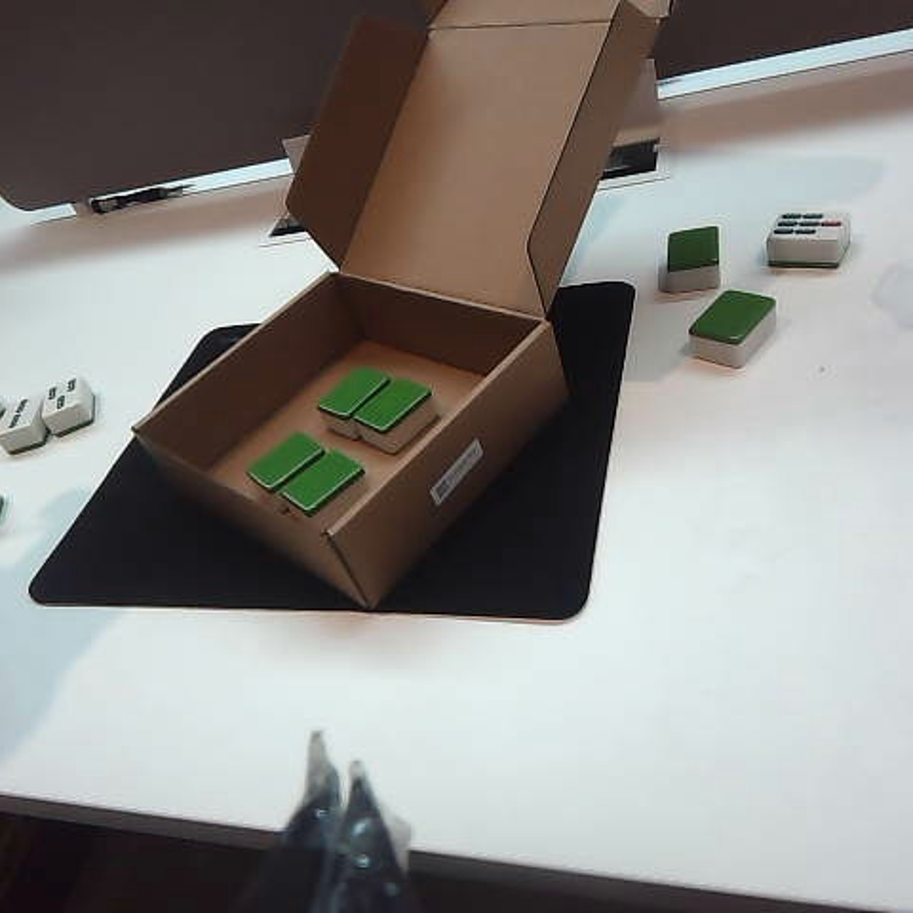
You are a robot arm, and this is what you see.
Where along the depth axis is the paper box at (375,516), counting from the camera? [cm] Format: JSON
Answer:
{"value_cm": 43.6}
